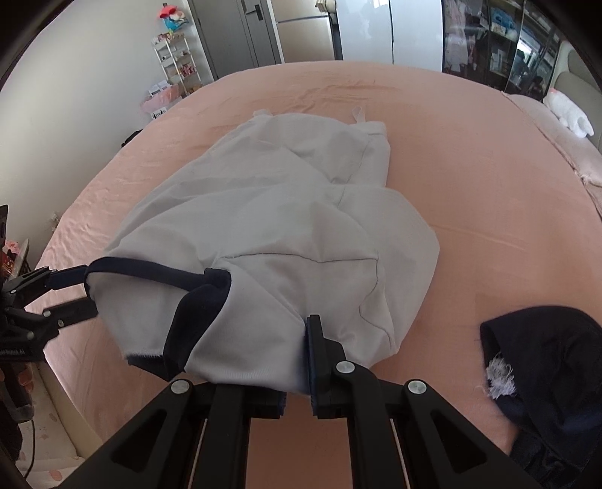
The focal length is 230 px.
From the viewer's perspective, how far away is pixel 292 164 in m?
0.255

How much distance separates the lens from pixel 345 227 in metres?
0.149

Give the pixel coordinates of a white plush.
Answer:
[568, 113]

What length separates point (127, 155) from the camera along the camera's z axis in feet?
1.655

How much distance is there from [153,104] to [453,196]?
2253mm

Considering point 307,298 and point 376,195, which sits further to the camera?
point 376,195

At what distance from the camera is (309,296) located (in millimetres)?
123

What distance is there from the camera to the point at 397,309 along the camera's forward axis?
5.45 inches

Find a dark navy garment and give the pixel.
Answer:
(549, 376)

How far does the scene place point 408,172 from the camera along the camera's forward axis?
26.0 centimetres

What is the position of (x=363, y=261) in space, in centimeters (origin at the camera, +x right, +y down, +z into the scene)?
(3.8, 0.2, 13.9)

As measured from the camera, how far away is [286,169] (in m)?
0.252

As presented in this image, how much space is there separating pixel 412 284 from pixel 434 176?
189 millimetres

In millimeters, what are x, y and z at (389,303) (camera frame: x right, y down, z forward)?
(57, 28, 139)

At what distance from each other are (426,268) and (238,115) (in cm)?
52.4

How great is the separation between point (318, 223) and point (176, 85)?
2.270m

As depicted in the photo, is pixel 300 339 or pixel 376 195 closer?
pixel 300 339

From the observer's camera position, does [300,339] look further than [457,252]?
No

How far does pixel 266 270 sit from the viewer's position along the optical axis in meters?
0.118
